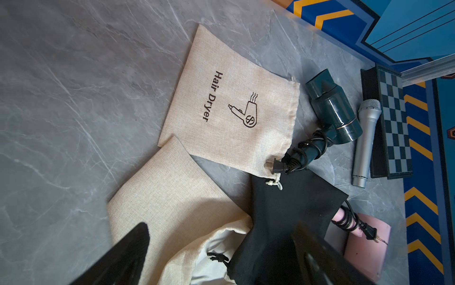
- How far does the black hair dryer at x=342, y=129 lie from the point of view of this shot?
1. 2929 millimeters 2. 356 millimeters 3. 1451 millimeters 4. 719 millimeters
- 2
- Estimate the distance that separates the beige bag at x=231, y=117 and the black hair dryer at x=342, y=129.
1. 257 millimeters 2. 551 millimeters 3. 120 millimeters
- 1
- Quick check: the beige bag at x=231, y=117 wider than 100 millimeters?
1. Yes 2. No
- 1
